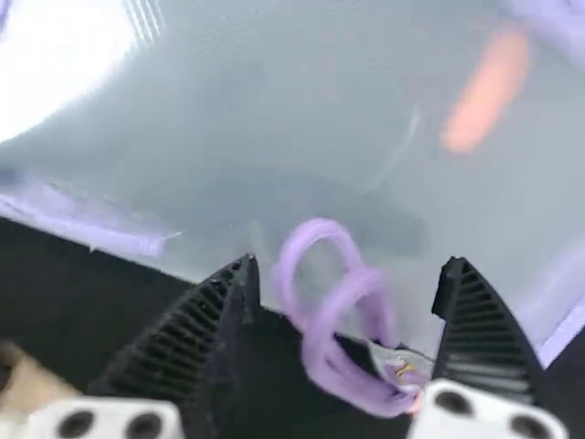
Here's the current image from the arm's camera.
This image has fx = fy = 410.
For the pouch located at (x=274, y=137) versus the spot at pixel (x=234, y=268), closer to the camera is the spot at pixel (x=234, y=268).
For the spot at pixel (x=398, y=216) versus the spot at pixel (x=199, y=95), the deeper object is the spot at pixel (x=398, y=216).
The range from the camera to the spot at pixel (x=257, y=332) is 18.0 centimeters.
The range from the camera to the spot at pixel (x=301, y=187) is 16.2 centimeters.
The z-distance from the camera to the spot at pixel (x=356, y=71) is 15.3 centimeters.
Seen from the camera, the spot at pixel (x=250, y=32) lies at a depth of 14.4 centimeters.
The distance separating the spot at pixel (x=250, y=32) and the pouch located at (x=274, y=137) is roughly 3.7 centimeters.
